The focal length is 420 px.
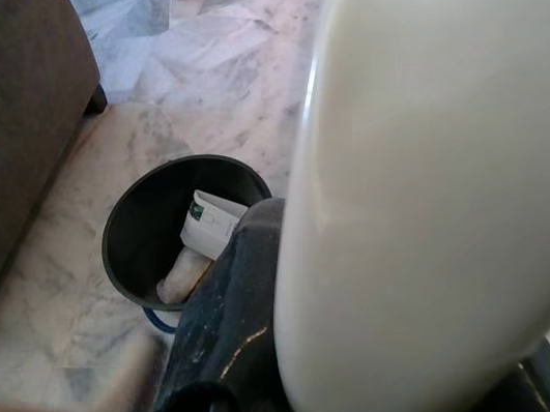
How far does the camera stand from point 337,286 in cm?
6.1

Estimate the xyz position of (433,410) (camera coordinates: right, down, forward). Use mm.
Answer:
(25, 33, 66)

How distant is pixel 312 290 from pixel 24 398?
98.1cm

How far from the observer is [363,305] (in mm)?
60

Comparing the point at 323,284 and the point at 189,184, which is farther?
the point at 189,184

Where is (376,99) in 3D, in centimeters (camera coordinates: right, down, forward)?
(1.3, -1.4, 5.6)

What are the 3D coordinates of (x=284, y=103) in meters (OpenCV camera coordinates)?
(0.025, -0.278, 1.150)

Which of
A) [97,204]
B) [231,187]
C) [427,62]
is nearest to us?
[427,62]

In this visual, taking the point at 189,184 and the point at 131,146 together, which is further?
the point at 131,146

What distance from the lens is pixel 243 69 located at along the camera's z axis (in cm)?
126.2

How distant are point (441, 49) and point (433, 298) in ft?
0.109

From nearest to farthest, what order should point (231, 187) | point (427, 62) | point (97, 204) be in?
point (427, 62)
point (231, 187)
point (97, 204)

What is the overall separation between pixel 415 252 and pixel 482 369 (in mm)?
23

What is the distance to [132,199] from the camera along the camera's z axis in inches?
28.45

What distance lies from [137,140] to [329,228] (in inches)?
46.74

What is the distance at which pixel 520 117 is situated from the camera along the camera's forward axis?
5.1 centimetres

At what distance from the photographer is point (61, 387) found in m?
0.825

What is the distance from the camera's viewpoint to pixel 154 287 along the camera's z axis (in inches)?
30.51

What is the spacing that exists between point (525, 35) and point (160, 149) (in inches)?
44.81

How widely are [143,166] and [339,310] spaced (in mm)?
1111

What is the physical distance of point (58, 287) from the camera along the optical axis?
3.110ft

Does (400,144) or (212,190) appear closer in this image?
(400,144)

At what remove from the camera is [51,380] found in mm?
837
